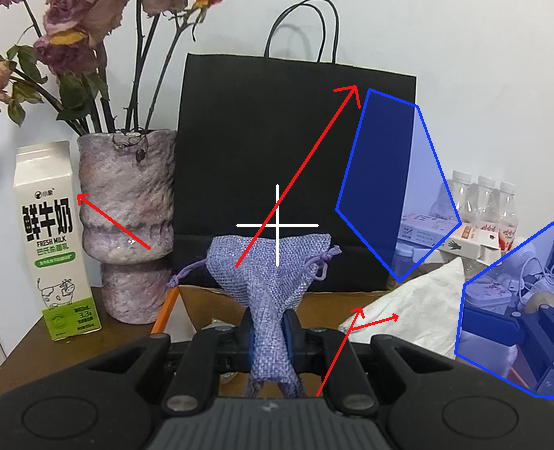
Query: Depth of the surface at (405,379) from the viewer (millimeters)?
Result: In camera coordinates, the surface at (405,379) has a depth of 64mm.
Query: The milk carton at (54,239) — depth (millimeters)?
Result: From the viewpoint of this photo, the milk carton at (54,239) is 258mm away.
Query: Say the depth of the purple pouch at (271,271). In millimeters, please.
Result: The estimated depth of the purple pouch at (271,271) from the camera is 156mm.
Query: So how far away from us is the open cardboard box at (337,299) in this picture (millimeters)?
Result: Along the camera's viewing axis, the open cardboard box at (337,299) is 334mm out.
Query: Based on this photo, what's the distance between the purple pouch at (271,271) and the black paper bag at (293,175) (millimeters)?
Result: Measured in 3D, the distance from the purple pouch at (271,271) to the black paper bag at (293,175) is 170mm.
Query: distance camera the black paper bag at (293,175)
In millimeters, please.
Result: The depth of the black paper bag at (293,175) is 307mm.
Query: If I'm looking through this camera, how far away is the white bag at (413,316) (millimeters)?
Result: Relative to the camera, the white bag at (413,316) sits at a depth of 149mm.
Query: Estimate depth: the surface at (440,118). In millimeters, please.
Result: Measured from the camera, the surface at (440,118) is 403mm away.
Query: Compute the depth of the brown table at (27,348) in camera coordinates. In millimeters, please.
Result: The camera depth at the brown table at (27,348) is 249mm.
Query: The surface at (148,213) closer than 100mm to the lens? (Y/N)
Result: N.
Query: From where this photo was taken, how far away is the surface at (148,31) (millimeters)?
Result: From the lens, the surface at (148,31) is about 326mm away.
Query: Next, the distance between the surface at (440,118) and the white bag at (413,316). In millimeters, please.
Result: Straight-line distance, the surface at (440,118) to the white bag at (413,316): 383mm.
